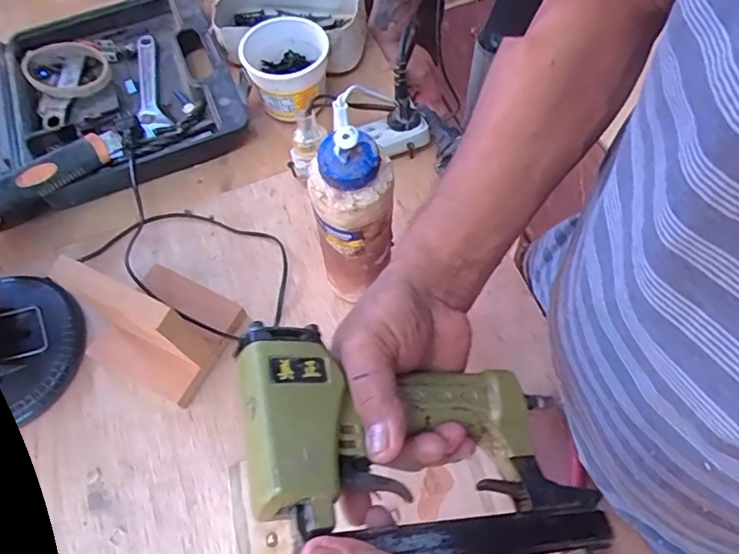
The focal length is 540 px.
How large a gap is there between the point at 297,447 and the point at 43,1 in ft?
2.738

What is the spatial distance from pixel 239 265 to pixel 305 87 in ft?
0.669

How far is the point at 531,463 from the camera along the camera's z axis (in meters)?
0.315

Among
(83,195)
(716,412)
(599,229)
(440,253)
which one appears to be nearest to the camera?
(716,412)

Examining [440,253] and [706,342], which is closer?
[706,342]

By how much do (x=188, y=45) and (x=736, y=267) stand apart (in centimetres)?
67.5

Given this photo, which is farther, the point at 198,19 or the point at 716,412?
the point at 198,19

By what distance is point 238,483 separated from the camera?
0.449 meters

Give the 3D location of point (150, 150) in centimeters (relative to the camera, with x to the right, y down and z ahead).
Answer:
(-24.1, -13.9, 59.6)

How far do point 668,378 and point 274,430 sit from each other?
0.572 feet

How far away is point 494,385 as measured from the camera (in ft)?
1.091

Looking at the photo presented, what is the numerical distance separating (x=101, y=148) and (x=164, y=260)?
14.3 cm

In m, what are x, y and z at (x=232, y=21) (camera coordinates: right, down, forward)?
(-0.181, -0.339, 0.719)

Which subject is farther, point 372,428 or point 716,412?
point 372,428

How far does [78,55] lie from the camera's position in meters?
0.681

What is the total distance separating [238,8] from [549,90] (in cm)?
53.1

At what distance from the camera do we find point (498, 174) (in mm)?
328

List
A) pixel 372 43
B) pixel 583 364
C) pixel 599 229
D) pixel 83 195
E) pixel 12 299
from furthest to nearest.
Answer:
pixel 372 43, pixel 83 195, pixel 12 299, pixel 583 364, pixel 599 229

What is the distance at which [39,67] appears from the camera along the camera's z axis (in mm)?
666

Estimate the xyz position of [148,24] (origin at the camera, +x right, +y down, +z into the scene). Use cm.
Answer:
(-29.5, -33.7, 72.4)

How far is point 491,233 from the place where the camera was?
335 millimetres

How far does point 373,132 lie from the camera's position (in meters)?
0.579

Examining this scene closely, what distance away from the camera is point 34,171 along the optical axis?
0.542 metres
